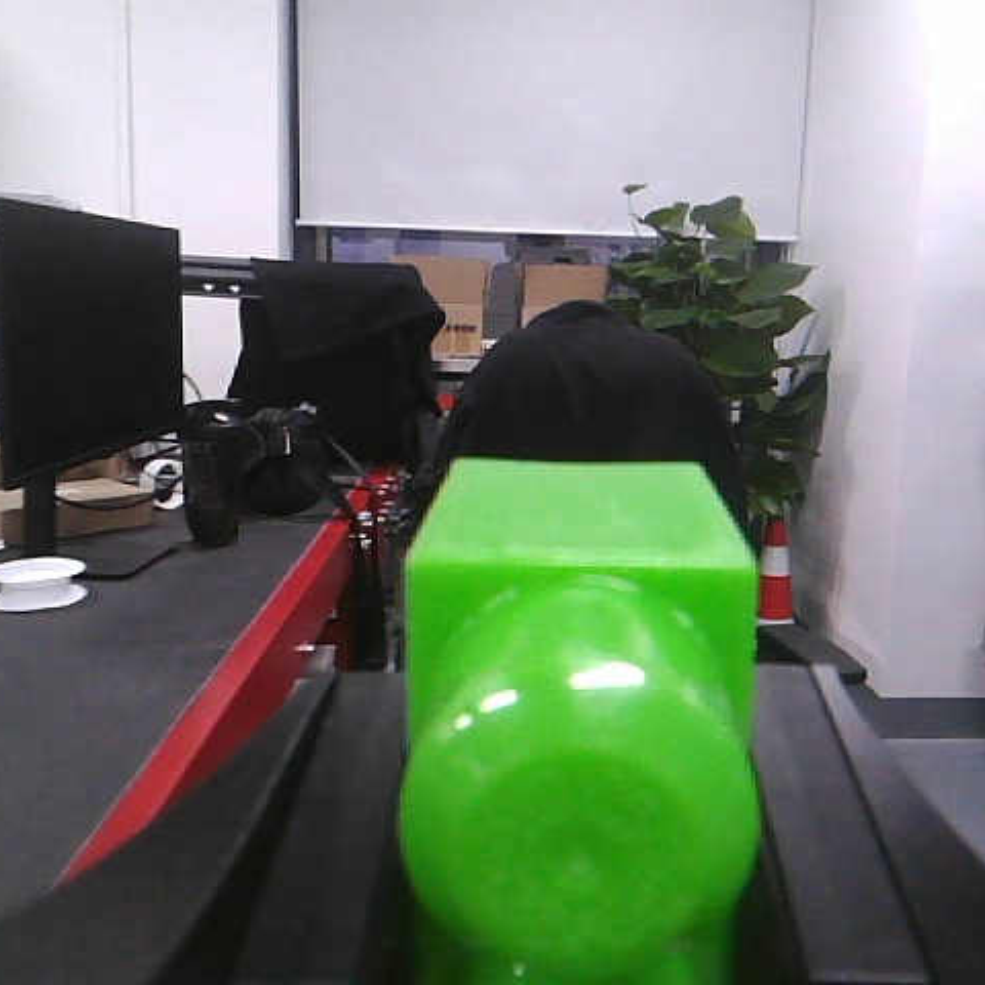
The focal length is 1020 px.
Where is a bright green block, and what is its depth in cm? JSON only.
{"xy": [579, 616], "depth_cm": 8.3}
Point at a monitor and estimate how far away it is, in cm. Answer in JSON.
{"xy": [81, 337], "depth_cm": 151.8}
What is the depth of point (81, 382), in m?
1.510
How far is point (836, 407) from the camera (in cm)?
336.5
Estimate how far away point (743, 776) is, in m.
0.079
